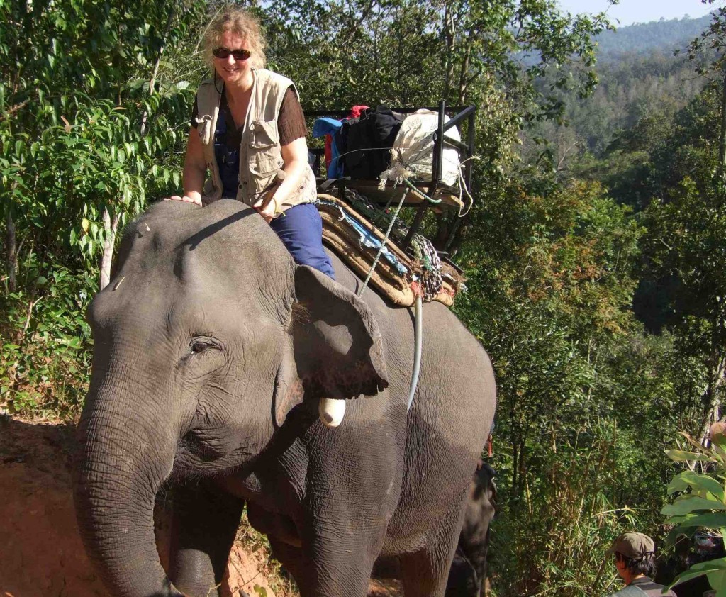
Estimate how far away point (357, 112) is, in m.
5.031
